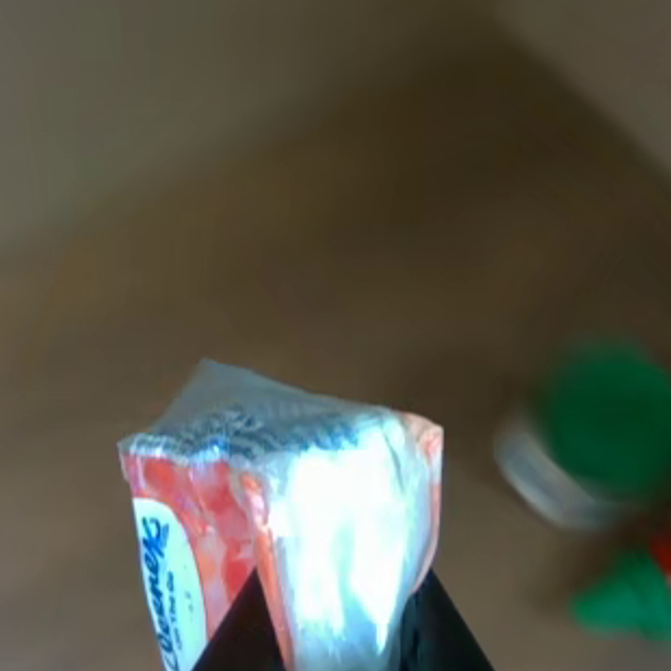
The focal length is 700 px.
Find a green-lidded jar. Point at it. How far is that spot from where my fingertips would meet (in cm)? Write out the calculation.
Where the fingertips would meet: at (346, 593), depth: about 9.5 cm
Green-lidded jar: at (594, 444), depth: about 32.5 cm
Forward = object depth - fingertip depth = 32.5 - 9.5 = 23.0 cm
Right of the fingertips: about 11.4 cm
Down from the fingertips: about 1.6 cm
Distance = sqrt(forward^2 + right^2 + down^2) = sqrt(23.0^2 + 11.4^2 + 1.6^2) = 25.7 cm
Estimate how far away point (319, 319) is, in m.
0.421
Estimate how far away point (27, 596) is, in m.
0.338
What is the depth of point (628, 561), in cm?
34.8
